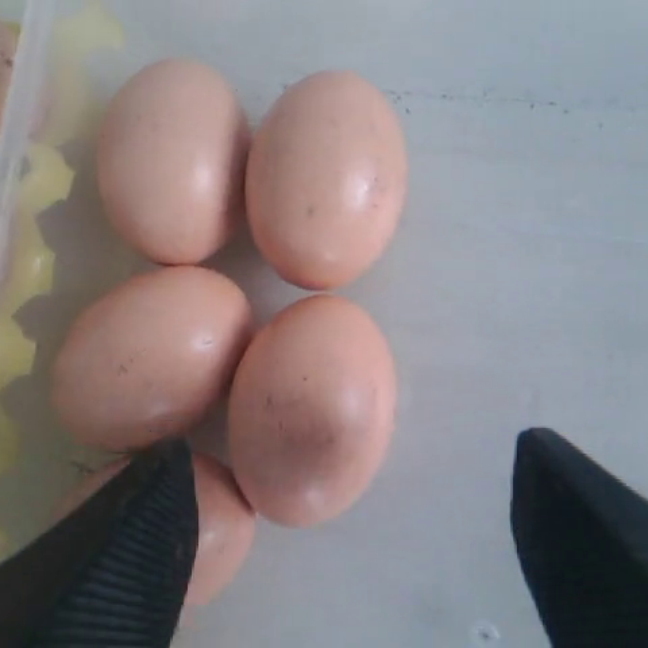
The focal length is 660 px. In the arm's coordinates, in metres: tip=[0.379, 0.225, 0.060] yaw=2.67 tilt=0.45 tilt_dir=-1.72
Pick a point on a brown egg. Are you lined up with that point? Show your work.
Brown egg: at (313, 388)
Going straight down, the gripper lands at: (370, 451)
Gap right in the picture ≈ -0.013 m
Gap up in the picture ≈ 0.015 m
Picture right, in the arm's axes = (cos(yaw), sin(yaw)) = (cos(2.67), sin(2.67)) = (-0.891, 0.454)
Picture up, in the arm's axes = (-sin(yaw), cos(yaw)) = (-0.454, -0.891)
Move = gap right · picture right + gap up · picture up = -0.013 · (-0.891, 0.454) + 0.015 · (-0.454, -0.891) = (0.005, -0.019) m
New position = tip + move = (0.379, 0.225) + (0.005, -0.019) = (0.384, 0.206) m
Length of the move = √(0.005² + (-0.019)²) = 0.01965 m
Lined up (within 0.02 m)? 0.01965 < 0.02, so yes
